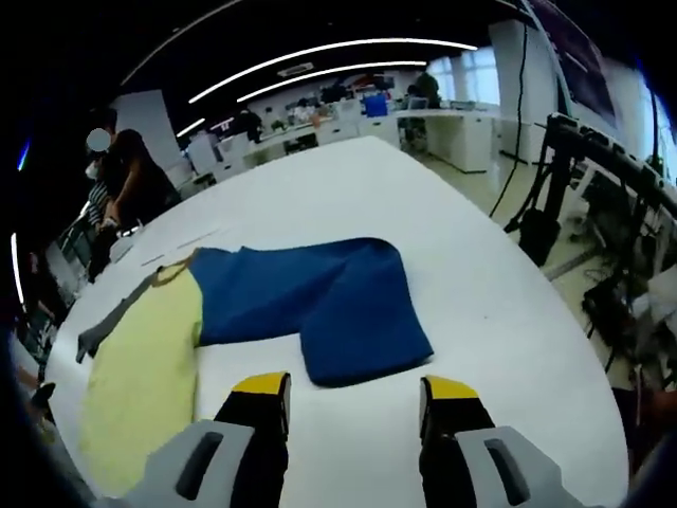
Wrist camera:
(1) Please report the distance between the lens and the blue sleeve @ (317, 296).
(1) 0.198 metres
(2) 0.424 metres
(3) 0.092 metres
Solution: 1
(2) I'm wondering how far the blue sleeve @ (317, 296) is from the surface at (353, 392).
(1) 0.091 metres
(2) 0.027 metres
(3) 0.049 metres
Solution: 1
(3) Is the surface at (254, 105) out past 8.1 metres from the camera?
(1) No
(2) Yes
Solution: 1
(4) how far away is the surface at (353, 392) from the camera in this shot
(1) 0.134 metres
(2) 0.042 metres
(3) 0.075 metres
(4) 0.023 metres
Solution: 1
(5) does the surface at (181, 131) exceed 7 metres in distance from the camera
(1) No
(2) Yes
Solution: 1
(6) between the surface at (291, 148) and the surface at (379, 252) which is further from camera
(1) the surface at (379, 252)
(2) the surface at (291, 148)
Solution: 2
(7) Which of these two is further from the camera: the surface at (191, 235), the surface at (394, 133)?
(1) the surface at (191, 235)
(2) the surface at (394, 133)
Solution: 2
